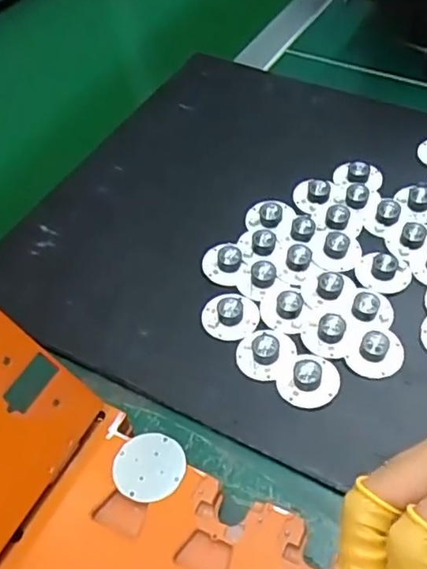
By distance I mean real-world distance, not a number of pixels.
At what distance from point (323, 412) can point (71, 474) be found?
0.506 feet

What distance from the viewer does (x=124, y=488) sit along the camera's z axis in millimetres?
323

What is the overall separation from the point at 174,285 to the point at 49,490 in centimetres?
18.2

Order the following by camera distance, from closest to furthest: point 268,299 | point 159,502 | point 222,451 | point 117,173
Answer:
point 159,502 → point 222,451 → point 268,299 → point 117,173

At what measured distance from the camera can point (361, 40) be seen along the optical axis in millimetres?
621

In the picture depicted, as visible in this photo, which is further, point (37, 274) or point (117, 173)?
point (117, 173)

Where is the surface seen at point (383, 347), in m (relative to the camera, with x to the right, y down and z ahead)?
(0.110, 0.041, 0.385)

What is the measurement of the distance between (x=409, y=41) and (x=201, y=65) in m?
0.20

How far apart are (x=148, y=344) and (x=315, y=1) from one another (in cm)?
50.0

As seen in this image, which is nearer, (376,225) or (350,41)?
(376,225)

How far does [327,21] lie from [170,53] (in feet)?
1.98

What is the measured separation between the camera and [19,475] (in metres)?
0.31

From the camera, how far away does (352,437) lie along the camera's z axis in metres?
0.36

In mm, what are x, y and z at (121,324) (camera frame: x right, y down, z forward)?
(-66, 29, 430)

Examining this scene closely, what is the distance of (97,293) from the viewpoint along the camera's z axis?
0.45 metres

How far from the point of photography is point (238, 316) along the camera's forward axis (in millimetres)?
416

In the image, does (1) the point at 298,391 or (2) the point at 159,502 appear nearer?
(2) the point at 159,502

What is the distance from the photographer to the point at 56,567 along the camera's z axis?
0.30 meters

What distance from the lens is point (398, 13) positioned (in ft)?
1.87

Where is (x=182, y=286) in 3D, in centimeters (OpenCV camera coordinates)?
(-2.3, 0.2, 45.1)

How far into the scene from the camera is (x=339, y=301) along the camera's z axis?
1.365ft

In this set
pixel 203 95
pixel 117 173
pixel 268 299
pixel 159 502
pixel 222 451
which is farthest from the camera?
pixel 203 95

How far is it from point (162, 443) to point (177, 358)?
78 millimetres
